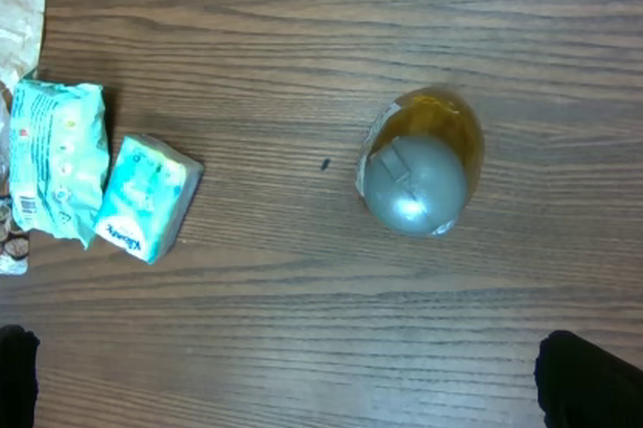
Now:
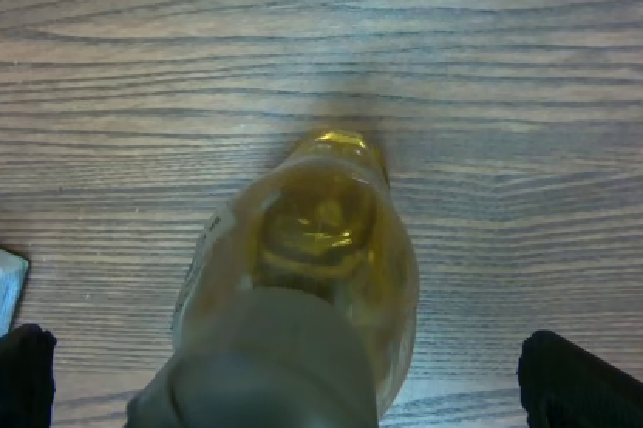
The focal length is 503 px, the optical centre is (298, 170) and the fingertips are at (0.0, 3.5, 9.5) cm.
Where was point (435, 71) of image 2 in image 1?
[504, 56]
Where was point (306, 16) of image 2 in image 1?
[418, 11]
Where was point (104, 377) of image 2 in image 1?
[245, 253]
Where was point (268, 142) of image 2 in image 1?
[381, 97]
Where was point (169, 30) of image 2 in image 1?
[320, 14]
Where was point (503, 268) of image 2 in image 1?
[540, 199]
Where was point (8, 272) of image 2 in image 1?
[193, 171]
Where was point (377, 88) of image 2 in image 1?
[463, 65]
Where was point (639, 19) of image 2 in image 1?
out of view
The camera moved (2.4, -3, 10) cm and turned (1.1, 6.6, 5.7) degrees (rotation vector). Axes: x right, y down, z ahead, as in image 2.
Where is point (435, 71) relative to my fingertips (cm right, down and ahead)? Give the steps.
In image 1: (504, 56)
Lens distortion: small
With the camera's turn undone = (504, 56) rotated by (-1.1, -6.6, -5.7) degrees = (427, 54)
Shift in y = 54 − 71 = -17 px
Pixels from centre = 54 − 170 = -116 px
Depth = (focal length × move down − pixels from centre × move ahead) / shift = (503 × (-3) − (-116) × 10) / (-17) = (-1509 − (-1160)) / (-17) = -349 / (-17) = 20.5 cm
Right of the camera = (x − centre x) × depth / focal length = (435 − 298) × 20.5 / 503 = 5.6 cm
Down from the camera = (y − centre y) × depth / focal length = (71 − 170) × 20.5 / 503 = -4.0 cm
From the fingertips = (right, down, depth) − fingertips = (5.6, -4.0, 20.5) − (0.0, 3.5, 9.5) = (5.6, -7.5, 11.0) cm
Would closing now pinch that exact spot? no
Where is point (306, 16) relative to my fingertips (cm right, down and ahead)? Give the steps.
In image 1: (418, 11)
Lens distortion: small
With the camera's turn undone = (418, 11) rotated by (-1.1, -6.6, -5.7) degrees = (342, 16)
Shift in x = 342 − 306 = 36 px
Pixels from centre = 342 − 298 = 44 px
Depth = (focal length × move right − pixels from centre × move ahead) / shift = (503 × 2.4 − 44 × 10) / 36 = (1207.2 − 440) / 36 = 767.2 / 36 = 21.3 cm
Right of the camera = (x − centre x) × depth / focal length = (306 − 298) × 21.3 / 503 = 0.3 cm
Down from the camera = (y − centre y) × depth / focal length = (16 − 170) × 21.3 / 503 = -6.5 cm
From the fingertips = (right, down, depth) − fingertips = (0.3, -6.5, 21.3) − (0.0, 3.5, 9.5) = (0.3, -10.0, 11.8) cm
Would closing now pinch that exact spot? no
